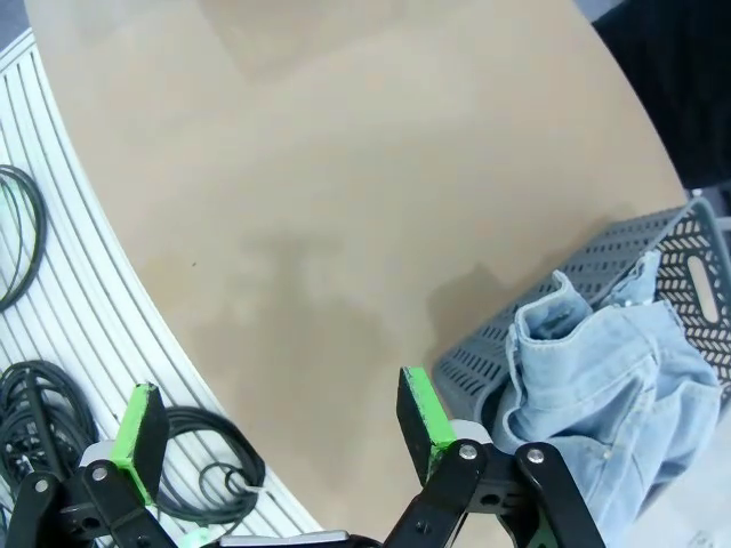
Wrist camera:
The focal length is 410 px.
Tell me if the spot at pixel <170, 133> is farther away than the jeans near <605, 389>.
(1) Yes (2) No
(1)

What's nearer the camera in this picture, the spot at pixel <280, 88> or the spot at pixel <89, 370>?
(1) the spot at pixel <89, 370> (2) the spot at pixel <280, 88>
(2)

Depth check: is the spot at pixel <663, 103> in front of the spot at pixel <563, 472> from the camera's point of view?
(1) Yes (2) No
(2)

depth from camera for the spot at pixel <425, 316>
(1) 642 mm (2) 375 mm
(2)

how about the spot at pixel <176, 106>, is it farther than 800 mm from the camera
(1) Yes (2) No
(2)

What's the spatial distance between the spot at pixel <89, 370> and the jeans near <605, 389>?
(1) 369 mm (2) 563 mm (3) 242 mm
(2)

